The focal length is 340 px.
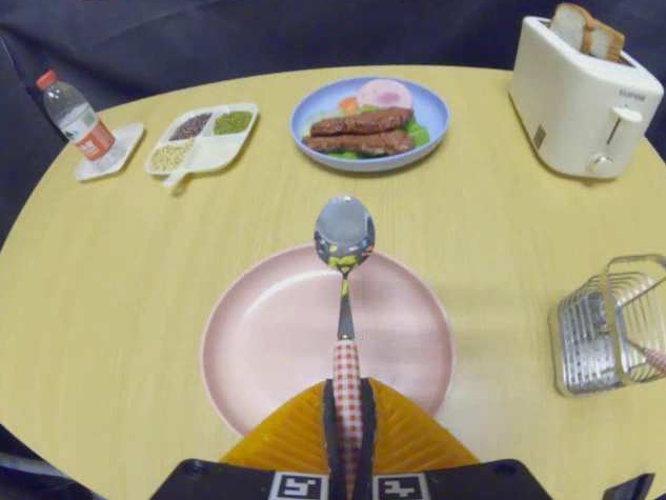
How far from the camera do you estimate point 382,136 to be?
361 millimetres

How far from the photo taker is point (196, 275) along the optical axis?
32.8cm

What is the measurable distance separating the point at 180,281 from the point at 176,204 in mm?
124

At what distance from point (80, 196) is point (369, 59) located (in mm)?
622

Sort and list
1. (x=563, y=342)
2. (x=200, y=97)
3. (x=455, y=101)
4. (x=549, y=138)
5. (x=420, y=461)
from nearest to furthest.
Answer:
(x=420, y=461)
(x=563, y=342)
(x=549, y=138)
(x=455, y=101)
(x=200, y=97)

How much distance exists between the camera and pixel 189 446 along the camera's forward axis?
9.04 inches

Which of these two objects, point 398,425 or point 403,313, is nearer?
point 398,425

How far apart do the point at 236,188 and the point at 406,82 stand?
295mm

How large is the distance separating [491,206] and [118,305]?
1.403 ft

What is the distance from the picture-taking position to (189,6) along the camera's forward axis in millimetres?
463

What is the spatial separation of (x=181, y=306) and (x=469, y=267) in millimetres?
281

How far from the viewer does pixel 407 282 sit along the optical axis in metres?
0.27

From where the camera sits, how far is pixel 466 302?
27.5 centimetres

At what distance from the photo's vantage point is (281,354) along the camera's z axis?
265 millimetres

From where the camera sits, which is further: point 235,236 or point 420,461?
point 235,236

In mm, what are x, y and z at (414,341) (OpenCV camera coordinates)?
(63, 84, 255)

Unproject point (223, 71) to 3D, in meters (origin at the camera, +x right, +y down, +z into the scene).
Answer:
(-0.249, -0.444, 0.617)

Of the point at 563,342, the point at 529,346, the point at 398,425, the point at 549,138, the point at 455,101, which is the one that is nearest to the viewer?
the point at 398,425

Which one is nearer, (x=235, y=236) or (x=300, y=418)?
(x=300, y=418)

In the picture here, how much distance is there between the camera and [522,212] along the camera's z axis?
1.045 ft

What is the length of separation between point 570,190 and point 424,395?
1.023 feet

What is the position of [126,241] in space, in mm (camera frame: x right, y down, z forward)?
(-259, -9, 367)

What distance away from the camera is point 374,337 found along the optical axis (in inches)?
10.39
